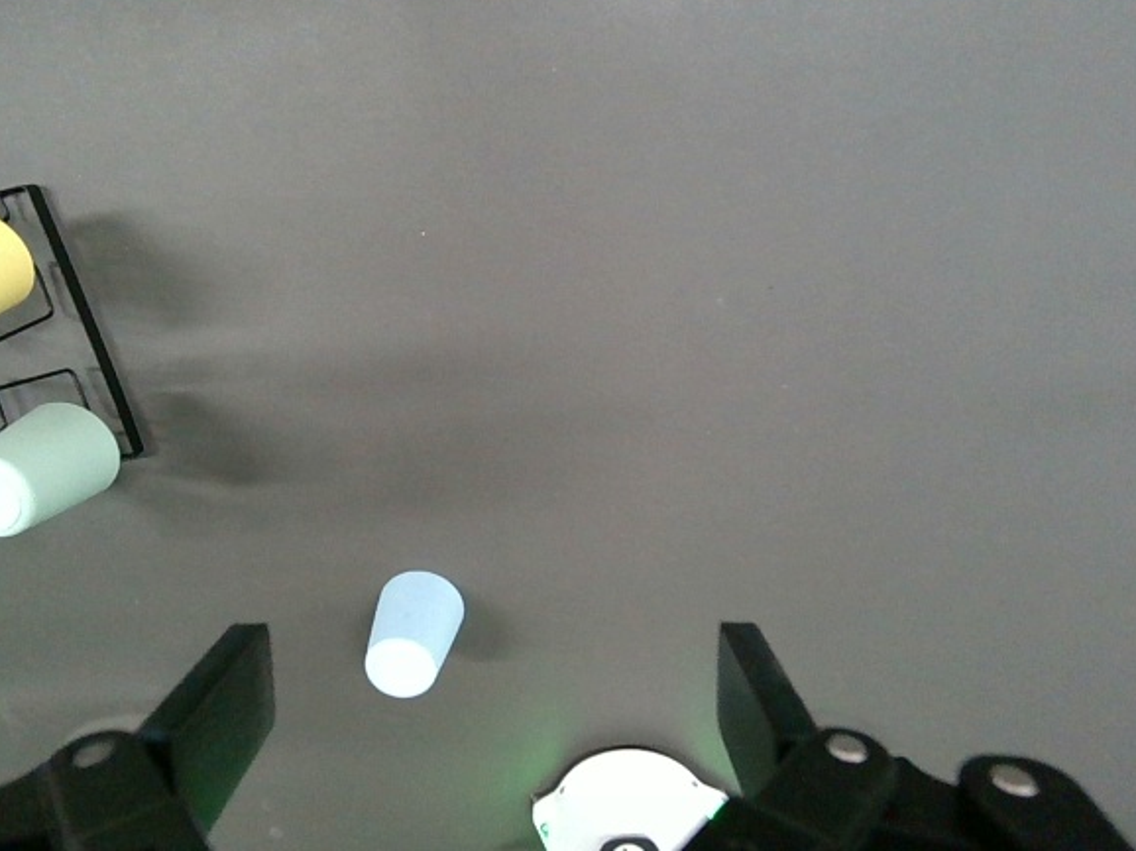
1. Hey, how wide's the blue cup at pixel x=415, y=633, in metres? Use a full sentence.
To fit around the blue cup at pixel x=415, y=633, the fingers should spread 0.066 metres.
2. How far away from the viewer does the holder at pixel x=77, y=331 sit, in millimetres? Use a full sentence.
The z-distance from the camera to the holder at pixel x=77, y=331 is 607 millimetres.
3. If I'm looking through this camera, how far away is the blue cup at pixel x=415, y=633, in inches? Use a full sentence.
Looking through the camera, the blue cup at pixel x=415, y=633 is about 23.0 inches away.
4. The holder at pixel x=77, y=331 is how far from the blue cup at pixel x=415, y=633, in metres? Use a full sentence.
A string stretched from the blue cup at pixel x=415, y=633 to the holder at pixel x=77, y=331 would measure 0.363 metres.
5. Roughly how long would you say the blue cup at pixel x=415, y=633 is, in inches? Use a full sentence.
The maximum extent of the blue cup at pixel x=415, y=633 is roughly 4.4 inches.
